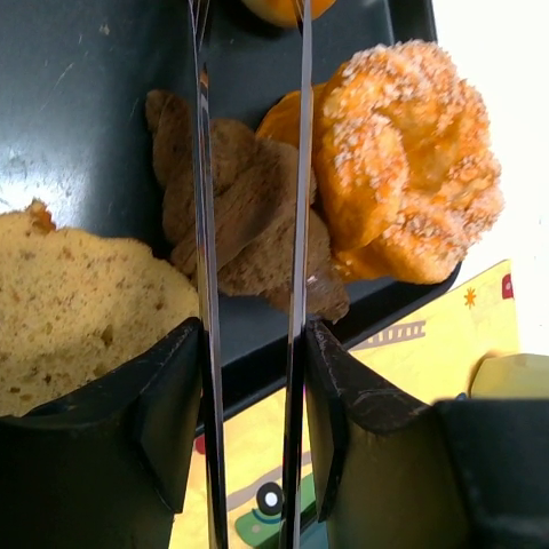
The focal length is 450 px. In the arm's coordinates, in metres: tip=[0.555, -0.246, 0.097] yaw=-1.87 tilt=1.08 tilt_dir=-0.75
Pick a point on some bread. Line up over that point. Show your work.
Bread: at (28, 308)
Spot straight below the gripper: (225, 326)
Error right in the image ~ -0.058 m
Error up in the image ~ 0.007 m
Image right, in the arm's axes = (cos(yaw), sin(yaw)) = (cos(-1.87), sin(-1.87)) = (-0.295, -0.956)
Image up, in the arm's axes = (-sin(yaw), cos(yaw)) = (0.956, -0.295)
Move = error right * image right + error up * image up = -0.058 * (-0.295, -0.956) + 0.007 * (0.956, -0.295) = (0.024, 0.053) m
Target = tip + move = (0.555, -0.246) + (0.024, 0.053) = (0.579, -0.193) m
Distance to move = sqrt(0.024**2 + 0.053**2) = 0.058 m
Lined up already (within 0.02 m)? 0.058 >= 0.02, so no
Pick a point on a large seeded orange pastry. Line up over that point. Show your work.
Large seeded orange pastry: at (406, 166)
Spot straight below the gripper: (225, 326)
Error right in the image ~ 0.066 m
Error up in the image ~ 0.063 m
Image right, in the arm's axes = (cos(yaw), sin(yaw)) = (cos(-1.87), sin(-1.87)) = (-0.295, -0.956)
Image up, in the arm's axes = (-sin(yaw), cos(yaw)) = (0.956, -0.295)
Move = error right * image right + error up * image up = 0.066 * (-0.295, -0.956) + 0.063 * (0.956, -0.295) = (0.041, -0.082) m
Target = tip + move = (0.555, -0.246) + (0.041, -0.082) = (0.596, -0.328) m
Distance to move = sqrt(0.041**2 + (-0.082)**2) = 0.092 m
Lined up already (within 0.02 m)? 0.092 >= 0.02, so no
